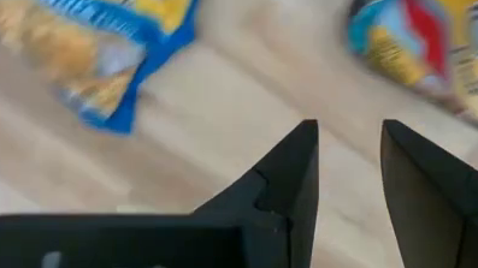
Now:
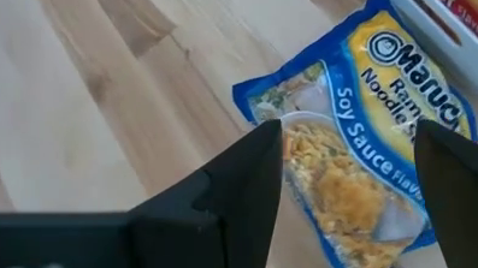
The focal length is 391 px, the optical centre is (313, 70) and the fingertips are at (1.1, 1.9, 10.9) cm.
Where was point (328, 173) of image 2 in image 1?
[33, 32]
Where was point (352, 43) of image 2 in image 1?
out of view
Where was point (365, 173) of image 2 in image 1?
[69, 23]
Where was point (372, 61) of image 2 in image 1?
out of view
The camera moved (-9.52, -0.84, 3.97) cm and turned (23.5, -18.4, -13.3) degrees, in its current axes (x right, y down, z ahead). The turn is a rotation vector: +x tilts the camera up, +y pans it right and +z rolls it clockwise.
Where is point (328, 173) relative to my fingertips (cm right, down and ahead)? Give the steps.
Match in image 1: (33, 32)
Lens distortion: small
Without the rotation = (33, 32) rotated by (-23.5, 18.4, 13.3) degrees = (185, 147)
Shift in x = 185 − 328 = -143 px
Pixels from centre = 185 − 313 = -128 px
Depth = (focal length × move right − pixels from centre × move ahead) ÷ shift = (391 × (-9.52) − (-128) × 3.97) ÷ (-143) = (-3722.32 − (-508.16)) ÷ (-143) = -3214.16 ÷ (-143) = 22.5 cm
Right of the camera = (x − centre x) × depth ÷ focal length = (328 − 313) × 22.5 ÷ 391 = 0.9 cm
Down from the camera = (y − centre y) × depth ÷ focal length = (173 − 70) × 22.5 ÷ 391 = 5.9 cm
Offset = (right, down, depth) − fingertips = (0.9, 5.9, 22.5) − (1.1, 1.9, 10.9) = (-0.2, 4.0, 11.6) cm
Would closing now pinch that exact spot? no
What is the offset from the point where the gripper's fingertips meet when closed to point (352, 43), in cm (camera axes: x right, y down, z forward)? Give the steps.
Match in image 1: out of view, so can't triangulate
Estimated depth ≈ 24.6 cm
Right of the camera = (x − centre x) × depth ÷ focal length = (352 − 313) × 24.6 ÷ 391 = 2.5 cm
Down from the camera = (y − centre y) × depth ÷ focal length = (43 − 70) × 24.6 ÷ 391 = -1.7 cm
Offset = (right, down, depth) − fingertips = (2.5, -1.7, 24.6) − (1.1, 1.9, 10.9) = (1.4, -3.6, 13.7) cm
Would closing now pinch that exact spot? no
